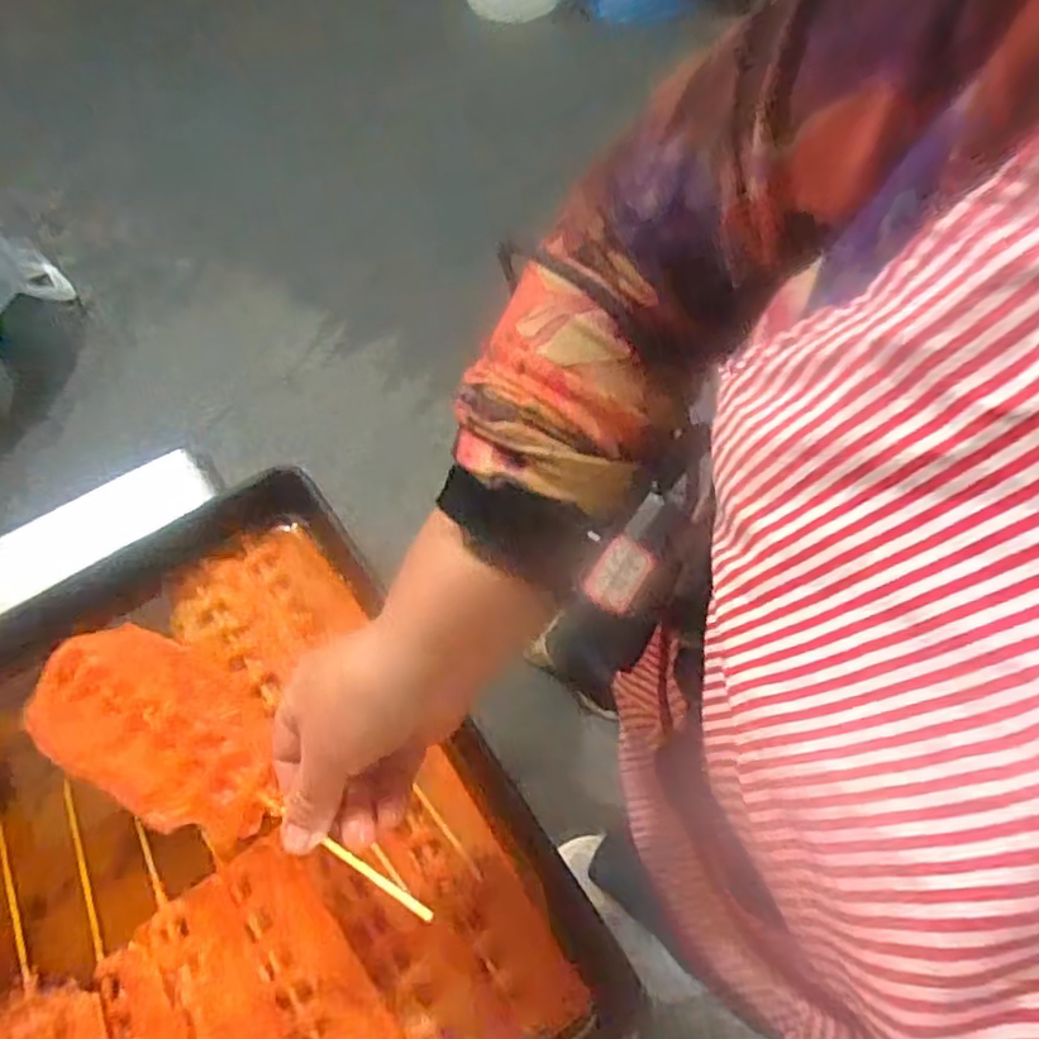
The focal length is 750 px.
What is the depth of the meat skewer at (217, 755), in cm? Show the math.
Edges: (47, 662), (432, 912)
Actual span ~ 23.3 cm
Apparent span = sqrt((432 - 47)**2 + (912 - 662)**2) = 459 px
Depth = focal length * actual span / apparent span = 750 * 23.3 / 459 = 38.1 cm
